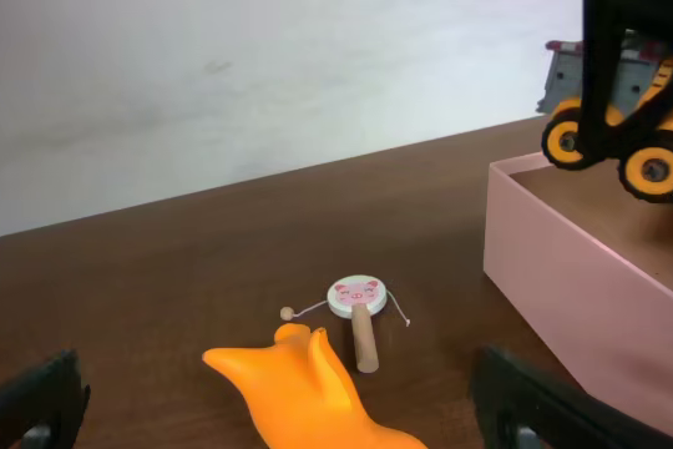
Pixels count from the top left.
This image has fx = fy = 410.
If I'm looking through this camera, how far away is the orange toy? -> 224 millimetres.
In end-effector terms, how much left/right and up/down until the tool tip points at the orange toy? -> 5 millimetres to the right / 103 millimetres down.
